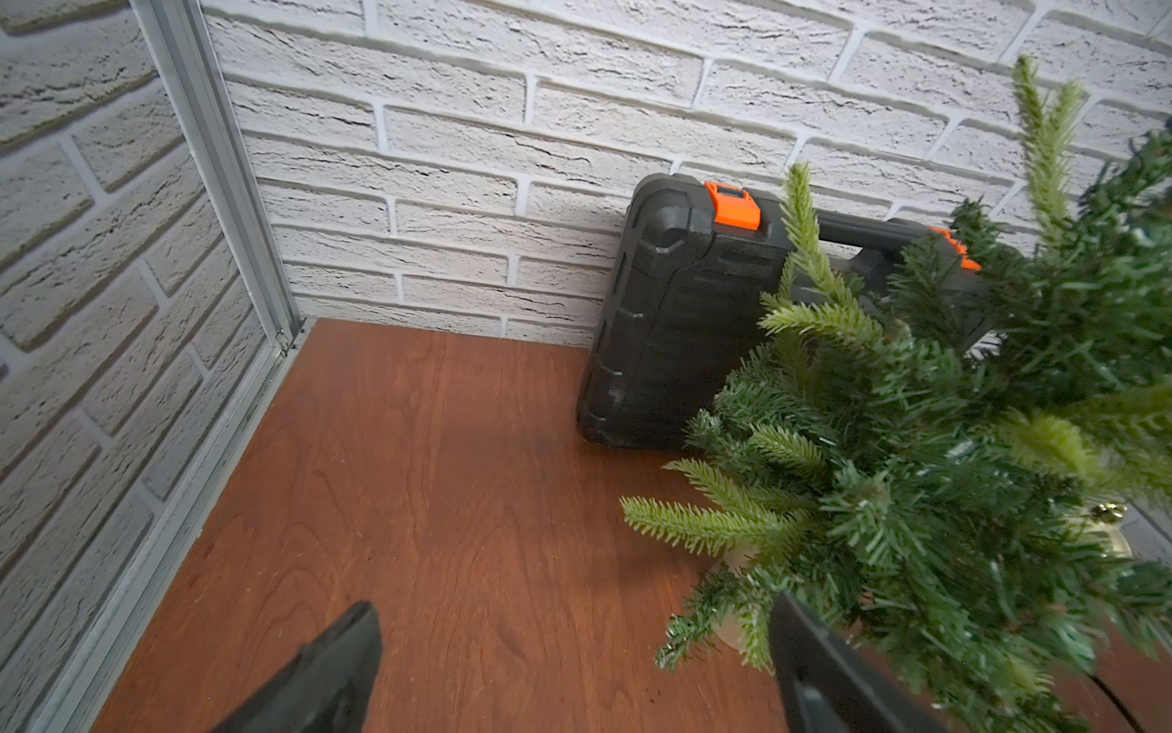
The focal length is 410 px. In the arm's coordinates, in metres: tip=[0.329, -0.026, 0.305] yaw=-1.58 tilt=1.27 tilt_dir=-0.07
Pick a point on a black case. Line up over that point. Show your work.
Black case: pixel (693, 273)
Going straight down, the gripper lands: below the picture
Gap right in the picture: about 0.103 m
Gap up in the picture: about 0.251 m
Picture right, in the arm's axes = (cos(yaw), sin(yaw)) = (cos(-1.58), sin(-1.58)) = (-0.009, -1.000)
Picture up, in the arm's axes = (-sin(yaw), cos(yaw)) = (1.000, -0.009)
Move = gap right * picture right + gap up * picture up = 0.103 * (-0.009, -1.000) + 0.251 * (1.000, -0.009) = (0.250, -0.105) m
Goal = tip + move = (0.329, -0.026) + (0.250, -0.105) = (0.579, -0.131) m
Length of the move = sqrt(0.250^2 + (-0.105)^2) = 0.271 m
Lined up before moving (within 0.02 m)? 0.271 >= 0.02, so no
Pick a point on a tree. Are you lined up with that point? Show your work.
Tree: pixel (905, 469)
Going straight down, the gripper lands: below the picture
Gap right in the picture: about 0.189 m
Gap up in the picture: about 0.093 m
Picture right, in the arm's axes = (cos(yaw), sin(yaw)) = (cos(-1.58), sin(-1.58)) = (-0.009, -1.000)
Picture up, in the arm's axes = (-sin(yaw), cos(yaw)) = (1.000, -0.009)
Move = gap right * picture right + gap up * picture up = 0.189 * (-0.009, -1.000) + 0.093 * (1.000, -0.009) = (0.091, -0.190) m
Goal = tip + move = (0.329, -0.026) + (0.091, -0.190) = (0.420, -0.216) m
Length of the move = sqrt(0.091^2 + (-0.190)^2) = 0.211 m
Lined up (within 0.02 m)? 0.211 >= 0.02, so no
